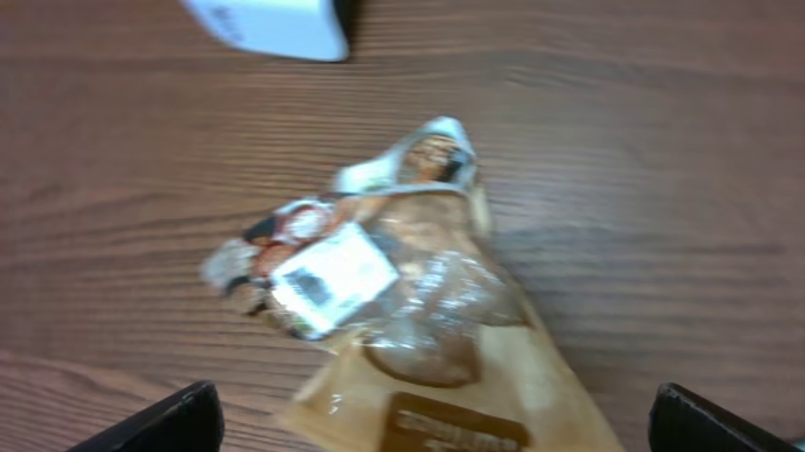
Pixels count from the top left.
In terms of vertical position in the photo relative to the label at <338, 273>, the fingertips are further down.
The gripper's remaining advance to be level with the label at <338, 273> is 0.120 m.
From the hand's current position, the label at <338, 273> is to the left.
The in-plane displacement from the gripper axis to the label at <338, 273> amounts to 0.047 m to the left and 0.033 m down.
